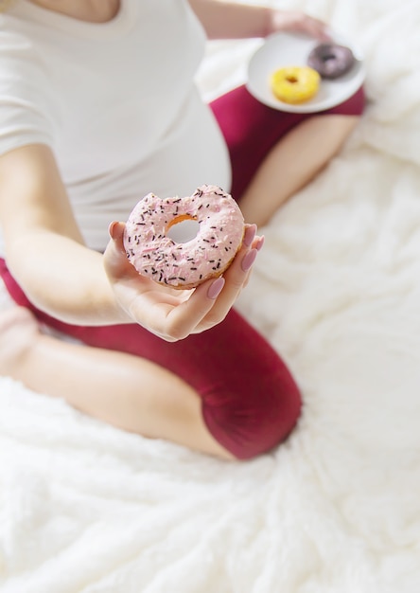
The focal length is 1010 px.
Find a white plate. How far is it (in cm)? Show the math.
Location: (298, 57)
Endpoints: (248, 64), (362, 82)
Size in the image = sqrt((362 - 248)^2 + (82 - 64)^2) = 115 px
True size: about 20.6 cm
Depth = focal length * true size / size in the image = 1010 * 20.6 / 115 = 180.9 cm
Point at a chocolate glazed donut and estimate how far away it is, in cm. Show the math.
Location: (331, 60)
Endpoints: (307, 60), (354, 61)
Size in the image = sqrt((354 - 307)^2 + (61 - 60)^2) = 47 px
True size: about 8.1 cm
Depth = focal length * true size / size in the image = 1010 * 8.1 / 47 = 174.1 cm
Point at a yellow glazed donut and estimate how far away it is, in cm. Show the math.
Location: (294, 83)
Endpoints: (271, 85), (319, 81)
Size in the image = sqrt((319 - 271)^2 + (85 - 81)^2) = 48 px
True size: about 8.3 cm
Depth = focal length * true size / size in the image = 1010 * 8.3 / 48 = 174.6 cm
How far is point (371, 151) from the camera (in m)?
1.787
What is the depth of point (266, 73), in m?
1.782
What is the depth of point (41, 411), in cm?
156.6
